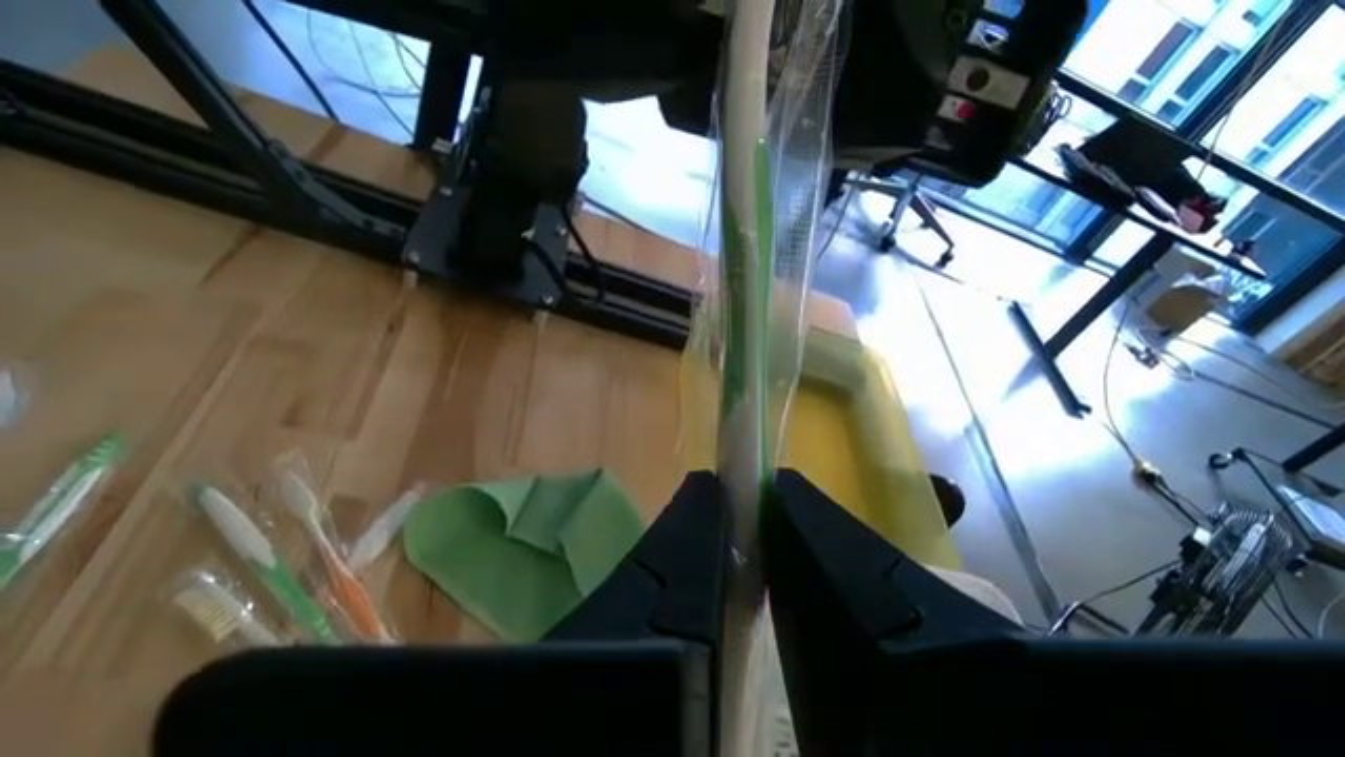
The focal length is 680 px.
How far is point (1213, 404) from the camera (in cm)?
350.1
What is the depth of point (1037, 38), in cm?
18.4
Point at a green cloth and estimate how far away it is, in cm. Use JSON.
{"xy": [515, 543], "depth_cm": 41.2}
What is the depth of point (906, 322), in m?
2.78
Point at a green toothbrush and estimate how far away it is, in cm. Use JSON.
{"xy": [240, 533], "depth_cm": 35.1}
